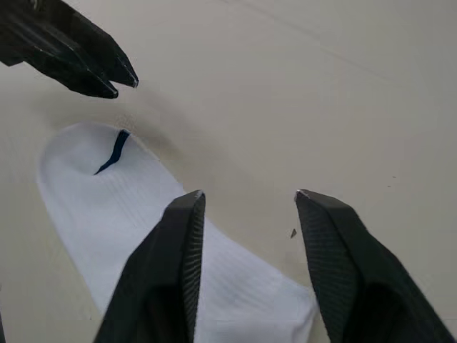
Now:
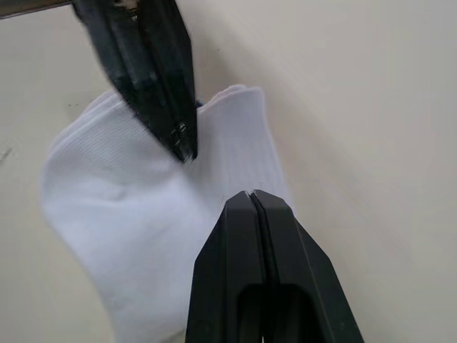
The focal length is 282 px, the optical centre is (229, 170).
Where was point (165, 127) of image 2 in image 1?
moved
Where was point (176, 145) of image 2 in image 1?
moved
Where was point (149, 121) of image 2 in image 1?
moved
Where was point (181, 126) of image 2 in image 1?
moved
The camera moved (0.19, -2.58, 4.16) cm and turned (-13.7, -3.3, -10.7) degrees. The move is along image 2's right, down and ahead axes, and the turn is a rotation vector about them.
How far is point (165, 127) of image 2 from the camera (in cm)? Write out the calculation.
Same point in image 1: it moved, so can't triangulate
Estimated depth ≈ 9.9 cm
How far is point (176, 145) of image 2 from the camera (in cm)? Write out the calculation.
Same point in image 1: it moved, so can't triangulate
Estimated depth ≈ 10.3 cm
